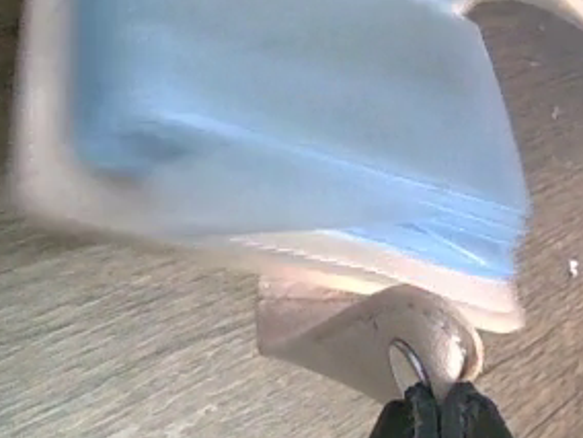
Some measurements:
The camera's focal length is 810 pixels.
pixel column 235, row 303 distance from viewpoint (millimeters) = 172
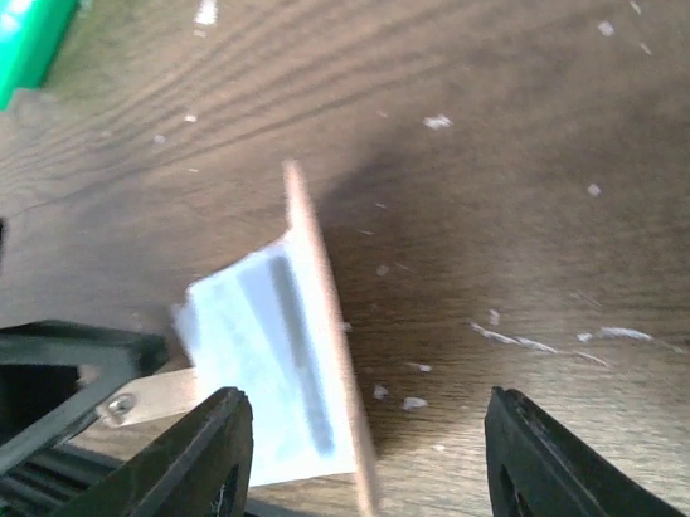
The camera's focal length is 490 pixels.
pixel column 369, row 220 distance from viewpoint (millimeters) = 199
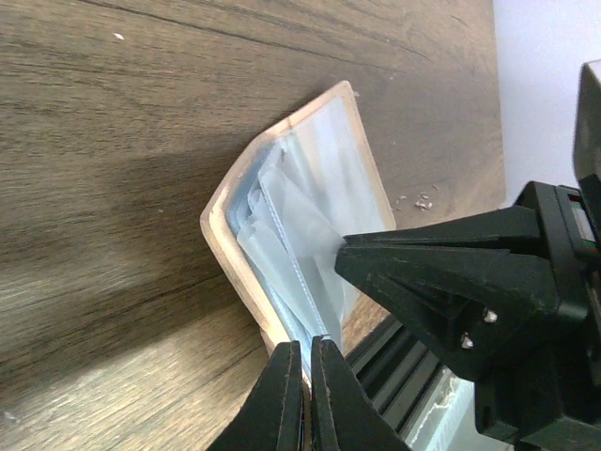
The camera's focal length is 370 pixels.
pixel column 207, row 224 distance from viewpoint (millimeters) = 106
